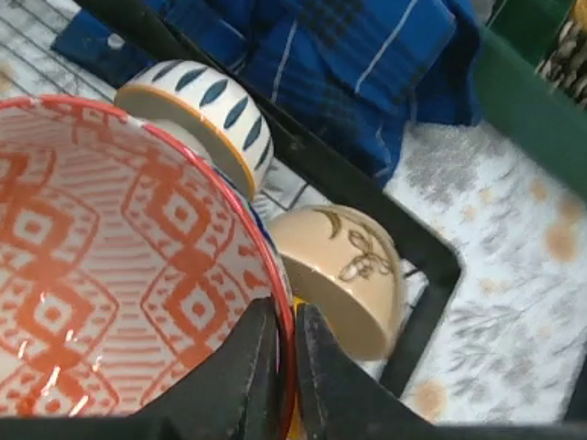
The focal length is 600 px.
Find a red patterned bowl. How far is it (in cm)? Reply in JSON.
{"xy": [70, 261], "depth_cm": 18.2}
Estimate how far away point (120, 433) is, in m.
0.037
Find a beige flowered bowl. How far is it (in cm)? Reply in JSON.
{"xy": [341, 261], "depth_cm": 33.6}
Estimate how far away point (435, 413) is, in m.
0.456
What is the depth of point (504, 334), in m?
0.497
